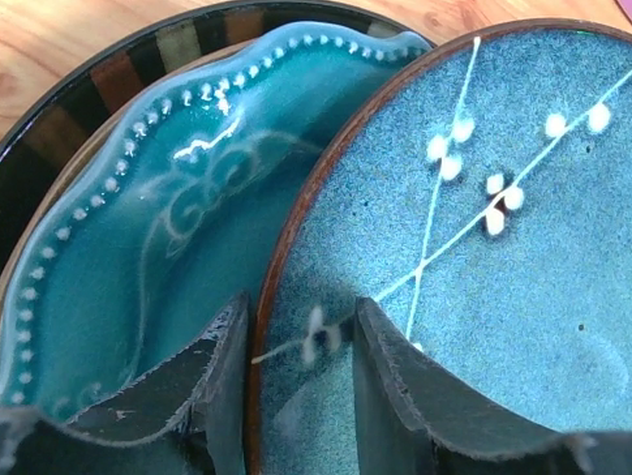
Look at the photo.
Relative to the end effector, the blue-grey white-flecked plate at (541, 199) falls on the right.
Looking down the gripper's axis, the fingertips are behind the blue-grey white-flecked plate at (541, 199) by 1.6 inches.
